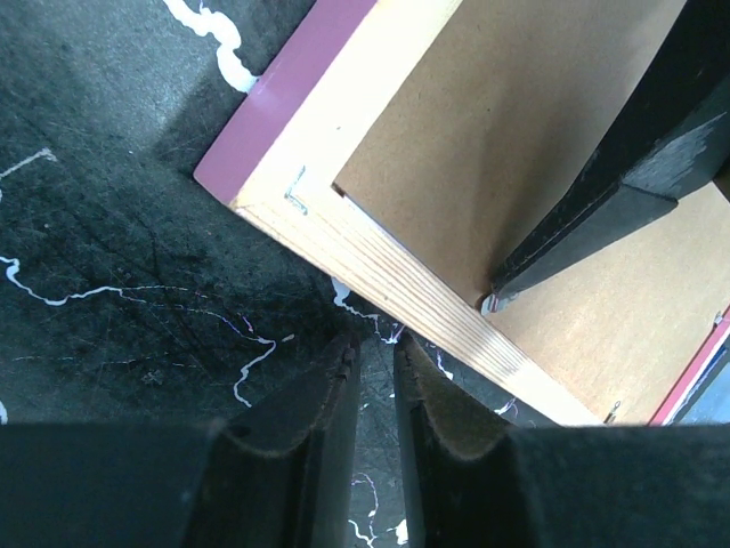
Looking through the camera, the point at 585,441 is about 3.2 cm away.
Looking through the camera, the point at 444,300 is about 14.3 cm away.
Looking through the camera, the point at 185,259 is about 10.8 cm away.
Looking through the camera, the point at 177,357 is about 11.7 cm away.
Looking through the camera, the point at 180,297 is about 11.1 cm away.
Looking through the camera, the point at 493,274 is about 16.2 cm away.
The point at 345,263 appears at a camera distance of 11.3 cm.
